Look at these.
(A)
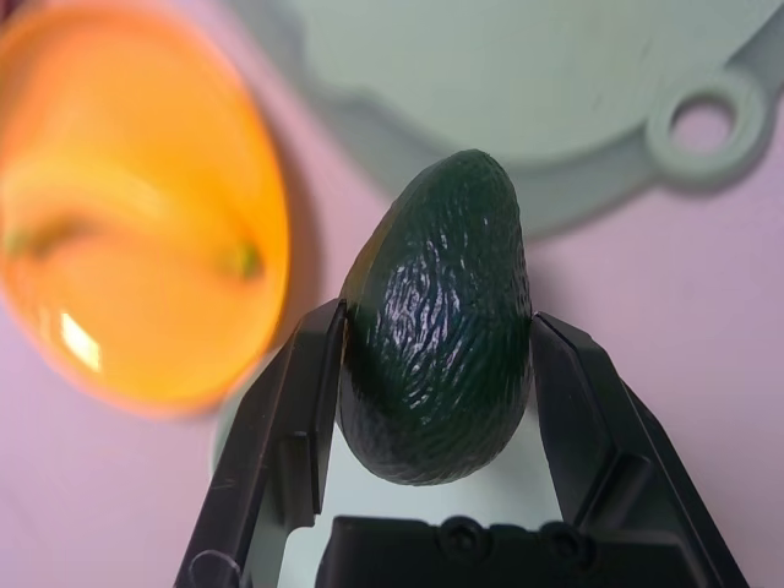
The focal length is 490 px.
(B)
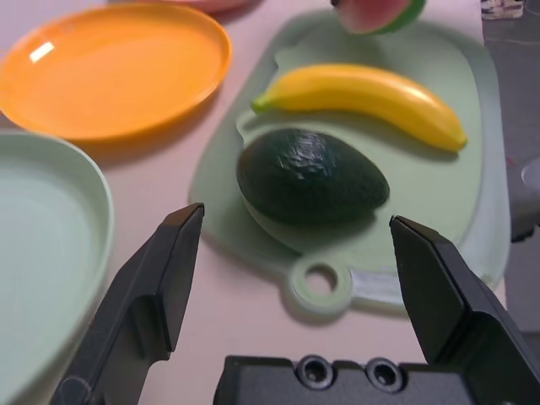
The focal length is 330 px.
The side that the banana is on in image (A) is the left.
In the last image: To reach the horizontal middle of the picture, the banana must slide left.
